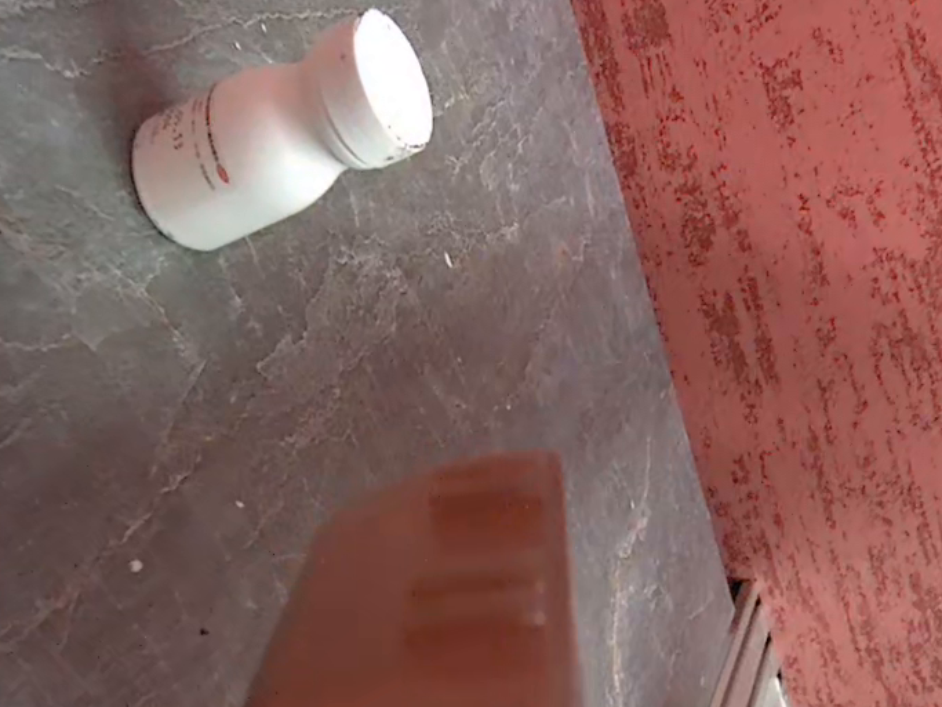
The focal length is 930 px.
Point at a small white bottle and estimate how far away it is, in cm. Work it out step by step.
Position in the image: (236, 156)
Edge pixels: (143, 204), (421, 65)
Size in pixels = √((421 - 143)² + (204 - 65)²) = 311 px
True size ≈ 7.7 cm
Depth = focal length · true size / size in pixels = 930 · 7.7 / 311 = 23.0 cm
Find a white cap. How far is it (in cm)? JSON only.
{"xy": [366, 71], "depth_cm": 21.0}
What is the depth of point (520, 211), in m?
0.464
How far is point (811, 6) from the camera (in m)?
0.609
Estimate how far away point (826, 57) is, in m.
0.612
